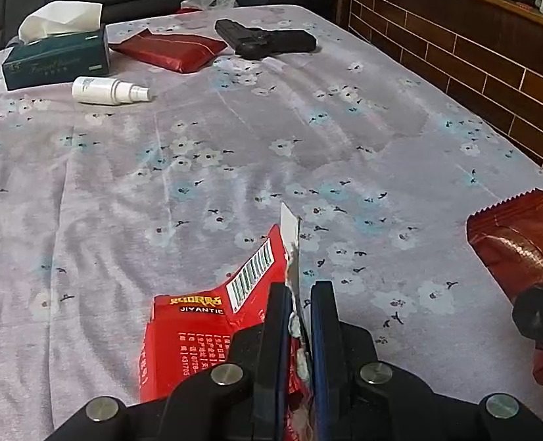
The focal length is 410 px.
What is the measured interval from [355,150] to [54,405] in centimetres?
29.9

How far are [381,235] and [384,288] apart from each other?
0.145ft

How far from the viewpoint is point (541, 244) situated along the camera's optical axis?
11.6cm

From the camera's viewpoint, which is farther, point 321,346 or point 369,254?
point 369,254

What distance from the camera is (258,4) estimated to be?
128.1 centimetres

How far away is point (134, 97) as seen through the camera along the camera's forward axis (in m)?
0.400

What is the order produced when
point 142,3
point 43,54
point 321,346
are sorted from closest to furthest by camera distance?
point 321,346 < point 43,54 < point 142,3

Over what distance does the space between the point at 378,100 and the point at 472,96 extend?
1.736ft

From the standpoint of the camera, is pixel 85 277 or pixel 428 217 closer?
pixel 85 277

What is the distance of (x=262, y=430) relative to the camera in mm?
71

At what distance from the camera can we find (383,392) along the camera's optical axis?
0.245 feet

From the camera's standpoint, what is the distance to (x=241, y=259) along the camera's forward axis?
25.2 cm

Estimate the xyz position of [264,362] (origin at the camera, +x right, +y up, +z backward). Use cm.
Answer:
(-0.2, -3.2, -8.8)

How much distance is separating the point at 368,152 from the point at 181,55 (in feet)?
0.938

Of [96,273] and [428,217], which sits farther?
[428,217]

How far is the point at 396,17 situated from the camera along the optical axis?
0.971 m

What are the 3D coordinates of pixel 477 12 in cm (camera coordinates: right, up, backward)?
(43.9, 44.4, -70.1)

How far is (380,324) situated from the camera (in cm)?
21.7

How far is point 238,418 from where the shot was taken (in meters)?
0.075

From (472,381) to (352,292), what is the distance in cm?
8.9

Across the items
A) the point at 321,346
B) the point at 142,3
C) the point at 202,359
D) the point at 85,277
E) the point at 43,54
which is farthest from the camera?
the point at 142,3

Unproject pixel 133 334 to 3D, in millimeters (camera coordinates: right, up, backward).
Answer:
(-77, -64, -209)

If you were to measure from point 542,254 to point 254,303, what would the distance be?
10.6 cm
